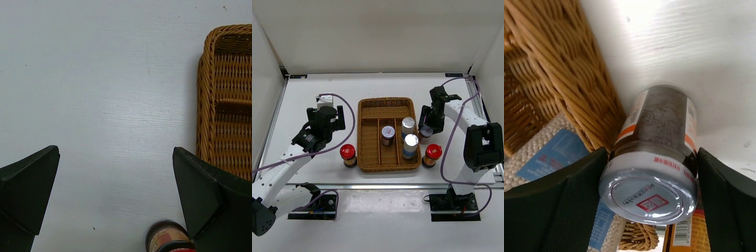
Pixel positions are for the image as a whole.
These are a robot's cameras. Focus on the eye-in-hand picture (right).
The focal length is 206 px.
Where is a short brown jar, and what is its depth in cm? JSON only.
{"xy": [661, 118], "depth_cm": 14.4}
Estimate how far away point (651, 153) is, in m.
0.117
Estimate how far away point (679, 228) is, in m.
0.209
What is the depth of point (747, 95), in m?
0.172
